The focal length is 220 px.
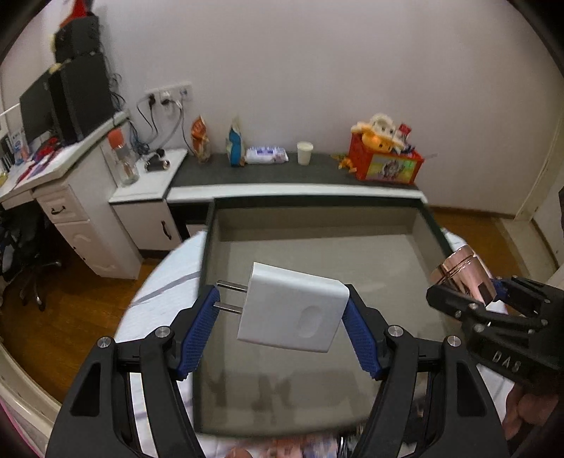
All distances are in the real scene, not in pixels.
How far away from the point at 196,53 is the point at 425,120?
48.40 inches

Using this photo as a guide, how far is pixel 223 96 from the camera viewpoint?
0.837 metres

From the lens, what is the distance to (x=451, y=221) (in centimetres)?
137.6

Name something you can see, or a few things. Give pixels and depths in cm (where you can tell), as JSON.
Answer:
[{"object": "white desk", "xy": [53, 183]}, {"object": "red toy box", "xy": [384, 162], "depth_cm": 84.8}, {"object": "white plug adapter", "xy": [293, 314], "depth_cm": 9.5}, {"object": "dark low shelf", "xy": [282, 172], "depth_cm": 93.0}, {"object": "empty grey-lined box", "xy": [317, 253], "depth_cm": 26.0}]

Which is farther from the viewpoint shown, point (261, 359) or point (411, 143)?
point (411, 143)

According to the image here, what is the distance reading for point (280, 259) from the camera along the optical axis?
25.3 cm

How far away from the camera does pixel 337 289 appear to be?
0.096 metres

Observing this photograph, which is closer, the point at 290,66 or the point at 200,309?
the point at 200,309

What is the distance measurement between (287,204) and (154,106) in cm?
100.6

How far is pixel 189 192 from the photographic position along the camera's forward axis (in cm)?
83.3

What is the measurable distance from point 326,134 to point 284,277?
1.079 m

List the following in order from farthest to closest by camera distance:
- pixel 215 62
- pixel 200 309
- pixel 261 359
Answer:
pixel 215 62
pixel 261 359
pixel 200 309

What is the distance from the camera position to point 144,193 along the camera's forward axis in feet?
2.539

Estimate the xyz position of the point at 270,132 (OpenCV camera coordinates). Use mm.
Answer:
(-29, -491, 993)

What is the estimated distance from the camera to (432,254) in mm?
234

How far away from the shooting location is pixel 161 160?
85.7 cm

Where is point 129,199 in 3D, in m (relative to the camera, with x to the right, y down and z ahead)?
(-0.622, -0.136, 0.755)

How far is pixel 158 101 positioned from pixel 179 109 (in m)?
0.122
